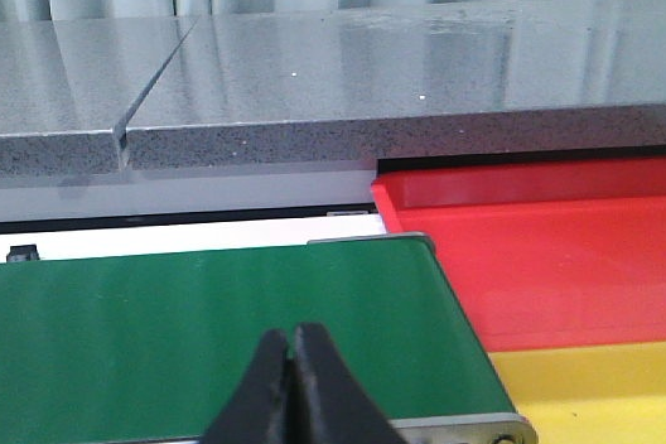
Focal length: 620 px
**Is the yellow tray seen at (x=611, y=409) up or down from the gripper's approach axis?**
down

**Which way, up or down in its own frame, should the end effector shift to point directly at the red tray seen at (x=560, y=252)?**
down

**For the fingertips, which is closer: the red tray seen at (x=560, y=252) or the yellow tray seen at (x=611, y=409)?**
yellow tray

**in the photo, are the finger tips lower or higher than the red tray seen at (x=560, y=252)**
lower

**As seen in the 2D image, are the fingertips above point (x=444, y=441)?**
yes

